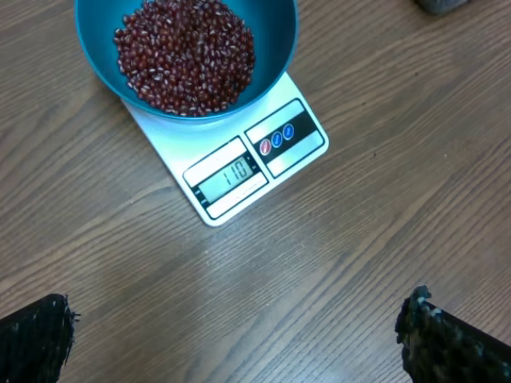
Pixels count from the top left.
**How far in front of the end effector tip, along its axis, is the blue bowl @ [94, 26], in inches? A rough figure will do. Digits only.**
9

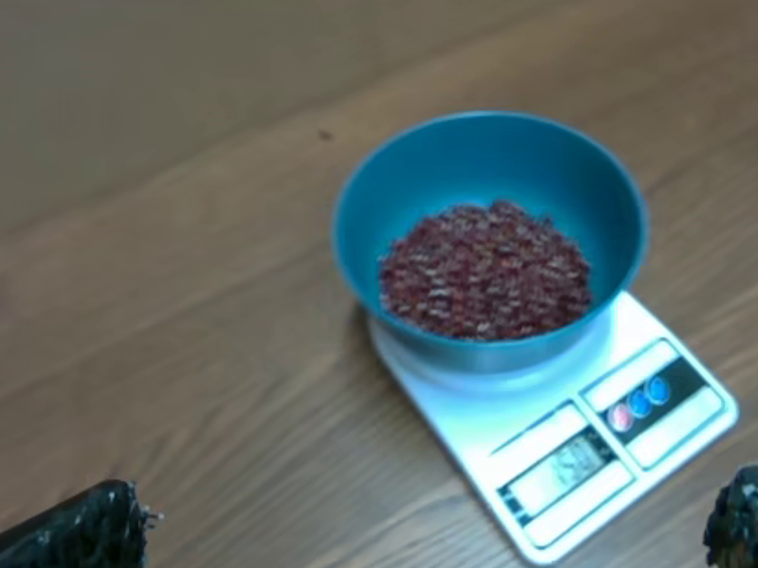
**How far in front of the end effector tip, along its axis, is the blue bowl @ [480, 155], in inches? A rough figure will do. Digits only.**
12

